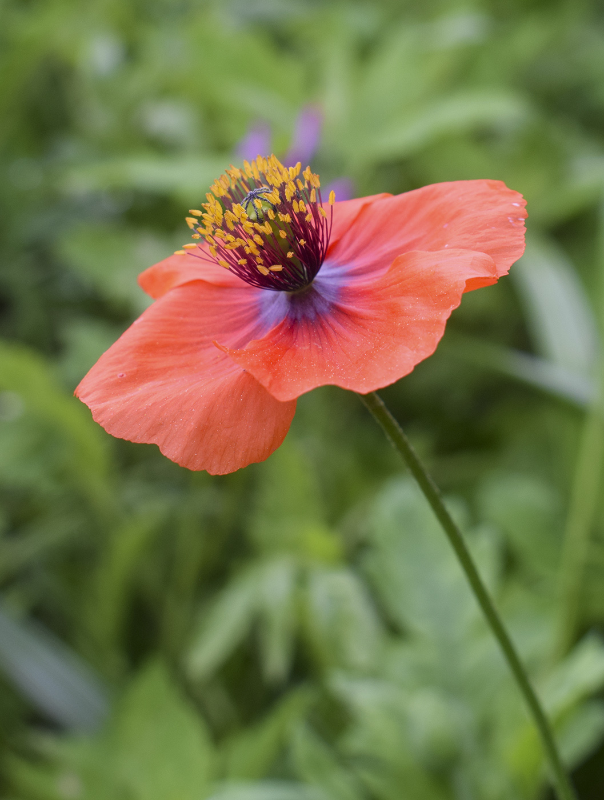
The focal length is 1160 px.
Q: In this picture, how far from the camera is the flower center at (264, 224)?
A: Its depth is about 16.6 cm.
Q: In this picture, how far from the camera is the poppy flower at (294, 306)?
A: Its depth is about 17.3 cm.
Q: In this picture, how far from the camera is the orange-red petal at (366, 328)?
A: Its depth is about 15.9 cm.
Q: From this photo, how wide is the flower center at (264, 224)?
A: It measures about 2.1 cm.
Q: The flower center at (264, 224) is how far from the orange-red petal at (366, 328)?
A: Estimated: 2.2 cm.
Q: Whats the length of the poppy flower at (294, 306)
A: close to 6.7 cm
